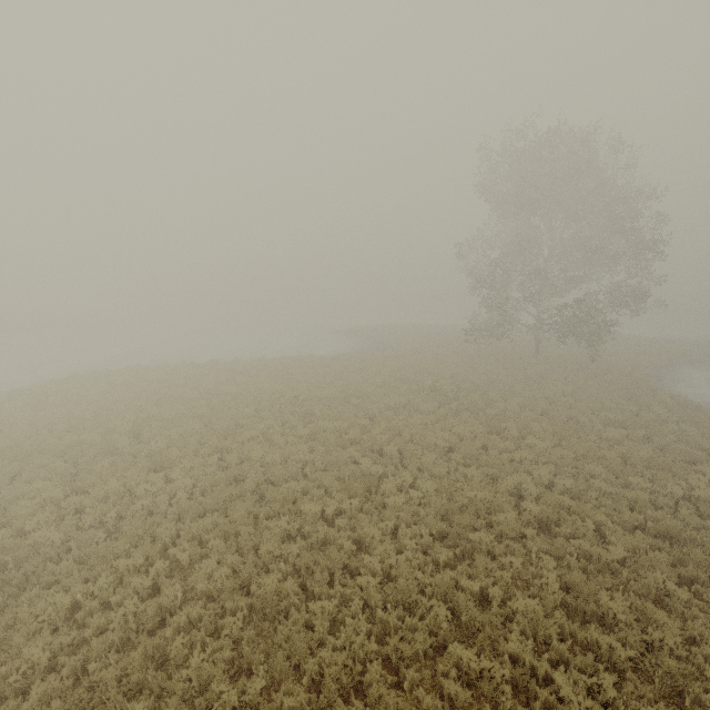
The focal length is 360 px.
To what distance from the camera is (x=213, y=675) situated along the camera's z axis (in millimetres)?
6188

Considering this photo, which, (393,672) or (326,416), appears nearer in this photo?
(393,672)

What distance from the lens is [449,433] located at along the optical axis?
15.7m

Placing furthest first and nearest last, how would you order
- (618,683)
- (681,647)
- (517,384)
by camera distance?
(517,384) > (681,647) > (618,683)

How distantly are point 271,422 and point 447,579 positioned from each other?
1067 cm

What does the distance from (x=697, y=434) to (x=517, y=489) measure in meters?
10.0

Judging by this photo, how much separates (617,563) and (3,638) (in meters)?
13.6

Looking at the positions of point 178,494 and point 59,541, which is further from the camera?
point 178,494

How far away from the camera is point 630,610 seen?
7.28 metres

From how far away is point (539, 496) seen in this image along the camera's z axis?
11570 mm

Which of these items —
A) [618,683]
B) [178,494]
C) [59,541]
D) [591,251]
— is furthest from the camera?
[591,251]

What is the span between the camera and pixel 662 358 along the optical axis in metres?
30.8

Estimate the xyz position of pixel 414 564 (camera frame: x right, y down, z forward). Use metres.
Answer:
(1.45, 5.11, 8.68)

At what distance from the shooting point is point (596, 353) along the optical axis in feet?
82.0

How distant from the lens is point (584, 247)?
26859 millimetres

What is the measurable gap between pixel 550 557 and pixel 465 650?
418 centimetres

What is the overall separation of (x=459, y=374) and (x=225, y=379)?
1566 centimetres

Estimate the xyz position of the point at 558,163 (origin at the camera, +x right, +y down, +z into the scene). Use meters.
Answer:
(13.23, -12.44, 23.08)

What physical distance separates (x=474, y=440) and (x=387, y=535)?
6737 mm

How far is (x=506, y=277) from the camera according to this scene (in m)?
27.8

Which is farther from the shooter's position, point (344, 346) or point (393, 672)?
point (344, 346)
